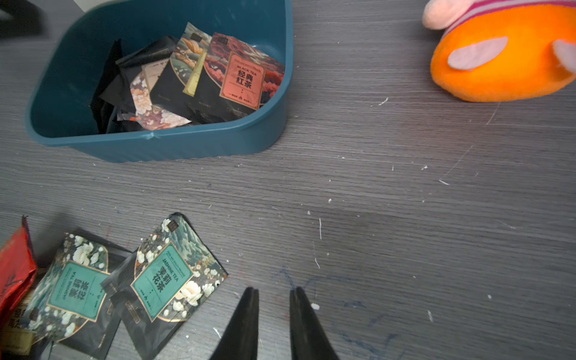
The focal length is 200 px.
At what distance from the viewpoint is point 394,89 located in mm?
202

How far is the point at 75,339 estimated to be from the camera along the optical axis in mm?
176

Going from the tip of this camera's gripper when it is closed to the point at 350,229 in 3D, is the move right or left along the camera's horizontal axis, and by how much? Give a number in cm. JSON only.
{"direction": "right", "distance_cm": 5.9}

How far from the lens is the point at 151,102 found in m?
0.17

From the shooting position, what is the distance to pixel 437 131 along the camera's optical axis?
0.18 meters

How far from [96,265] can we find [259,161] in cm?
17.9

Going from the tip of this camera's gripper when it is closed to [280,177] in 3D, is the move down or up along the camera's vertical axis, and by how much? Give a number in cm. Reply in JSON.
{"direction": "up", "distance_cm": 5.4}

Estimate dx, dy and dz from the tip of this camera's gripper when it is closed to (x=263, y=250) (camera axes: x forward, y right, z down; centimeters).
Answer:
(7.9, -1.4, 0.5)

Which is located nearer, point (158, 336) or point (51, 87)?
point (158, 336)

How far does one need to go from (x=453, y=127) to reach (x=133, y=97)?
29.5 centimetres

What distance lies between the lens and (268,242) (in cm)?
17.5

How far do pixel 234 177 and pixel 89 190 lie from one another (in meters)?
0.17

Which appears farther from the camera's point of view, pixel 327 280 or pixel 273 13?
pixel 273 13

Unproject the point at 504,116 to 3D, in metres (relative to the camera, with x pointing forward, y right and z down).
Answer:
(0.177, 0.198, -0.053)

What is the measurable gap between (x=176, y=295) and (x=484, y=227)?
25.1 centimetres

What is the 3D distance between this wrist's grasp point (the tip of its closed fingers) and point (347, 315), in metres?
0.09

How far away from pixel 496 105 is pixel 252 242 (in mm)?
247

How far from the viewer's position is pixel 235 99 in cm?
18.0

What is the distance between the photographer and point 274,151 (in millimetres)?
202

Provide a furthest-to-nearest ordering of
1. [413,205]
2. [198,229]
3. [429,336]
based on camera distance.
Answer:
[198,229]
[413,205]
[429,336]

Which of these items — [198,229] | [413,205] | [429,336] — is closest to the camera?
[429,336]

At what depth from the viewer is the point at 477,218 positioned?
0.15m

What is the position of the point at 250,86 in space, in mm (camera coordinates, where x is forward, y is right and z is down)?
(186, -27, -82)

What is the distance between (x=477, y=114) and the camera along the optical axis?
181mm

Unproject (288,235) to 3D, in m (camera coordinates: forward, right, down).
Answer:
(0.175, 0.008, 0.044)

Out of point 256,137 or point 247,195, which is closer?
point 256,137

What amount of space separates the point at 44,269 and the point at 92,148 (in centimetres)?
13.3
